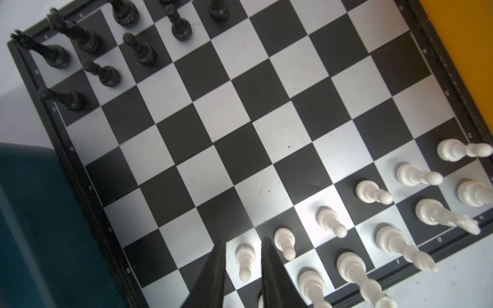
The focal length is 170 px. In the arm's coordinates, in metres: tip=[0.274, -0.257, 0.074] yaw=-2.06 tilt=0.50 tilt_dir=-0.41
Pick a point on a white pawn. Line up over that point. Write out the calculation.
White pawn: at (245, 262)
Going straight down, the gripper lands at: (245, 218)
Error right in the picture ≈ 0.001 m
Error up in the picture ≈ -0.028 m
Picture right, in the arm's axes = (cos(yaw), sin(yaw)) = (cos(-2.06), sin(-2.06)) = (-0.470, -0.883)
Picture up, in the arm's axes = (-sin(yaw), cos(yaw)) = (0.883, -0.470)
Move = error right × picture right + error up × picture up = 0.001 × (-0.470, -0.883) + (-0.028) × (0.883, -0.470) = (-0.025, 0.012) m
Goal = tip + move = (0.274, -0.257) + (-0.025, 0.012) = (0.249, -0.245) m
Distance to move = √((-0.025)² + 0.012²) = 0.028 m
Lined up to begin with (within 0.02 m)? 0.028 ≥ 0.02, so no
